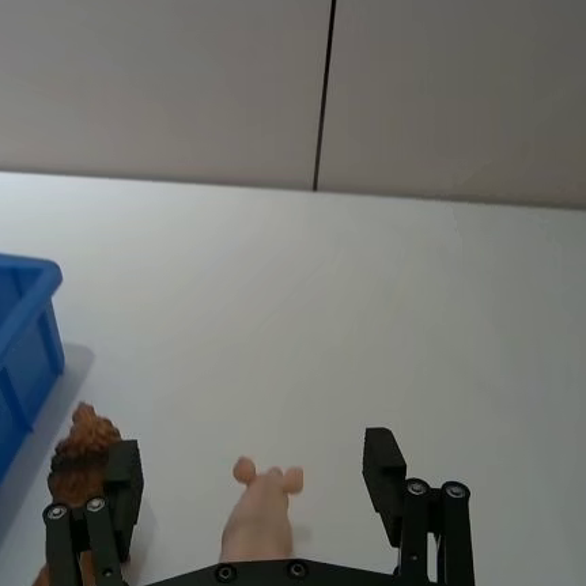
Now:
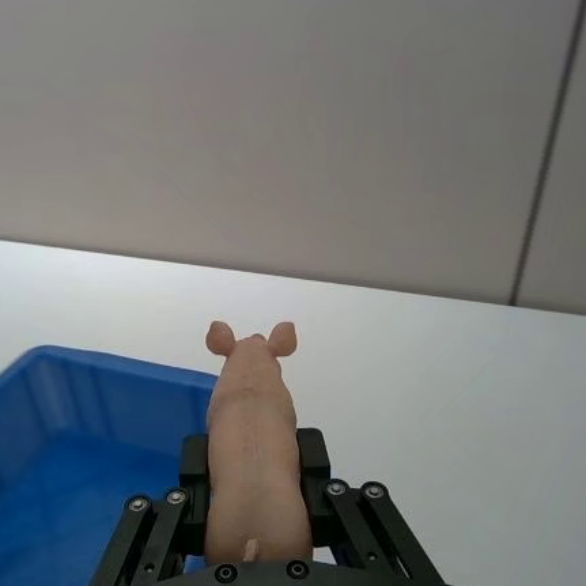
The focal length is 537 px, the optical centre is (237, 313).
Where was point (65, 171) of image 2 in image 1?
out of view
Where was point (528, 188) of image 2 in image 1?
[316, 73]
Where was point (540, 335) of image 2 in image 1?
[335, 214]
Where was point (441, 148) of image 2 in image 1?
[235, 34]
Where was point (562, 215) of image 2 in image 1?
[347, 100]
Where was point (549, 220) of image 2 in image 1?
[338, 106]
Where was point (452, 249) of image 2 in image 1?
[256, 139]
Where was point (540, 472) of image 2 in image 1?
[324, 323]
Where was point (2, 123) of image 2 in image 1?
out of view
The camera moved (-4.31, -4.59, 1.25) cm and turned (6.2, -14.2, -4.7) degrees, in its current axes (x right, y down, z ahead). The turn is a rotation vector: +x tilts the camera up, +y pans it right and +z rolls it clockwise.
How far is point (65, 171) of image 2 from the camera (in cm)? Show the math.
In image 1: out of view, so can't triangulate
Depth by eye ≈ 63.1 cm
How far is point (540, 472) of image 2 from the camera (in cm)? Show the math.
In image 1: (324, 323)
Lens distortion: small
Corrected for the turn = (324, 323) rotated by (-6.2, 14.2, 4.7) degrees = (467, 398)
Parallax in y = 398 − 472 = -74 px
Pixels from centre = 398 − 313 = 85 px
Depth = (focal length × move down − pixels from centre × move ahead) ÷ parallax = (537 × (-4.59) − 85 × 1.25) ÷ (-74) = (-2464.83 − 106.25) ÷ (-74) = -2571.08 ÷ (-74) = 34.7 cm
